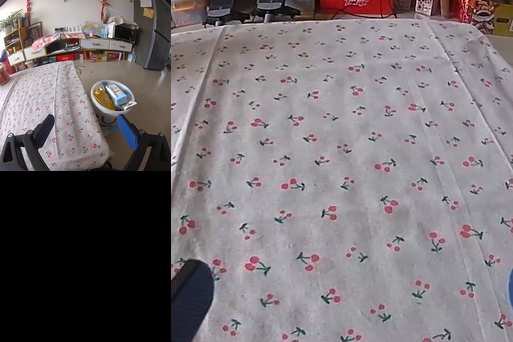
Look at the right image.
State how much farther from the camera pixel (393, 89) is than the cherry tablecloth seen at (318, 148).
~61 mm

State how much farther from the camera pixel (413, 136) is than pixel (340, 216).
~61 mm

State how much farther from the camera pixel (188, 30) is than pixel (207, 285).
~1059 mm

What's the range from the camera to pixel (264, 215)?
~265 mm

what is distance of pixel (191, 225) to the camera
~253 mm

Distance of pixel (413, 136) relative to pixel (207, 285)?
~257 mm

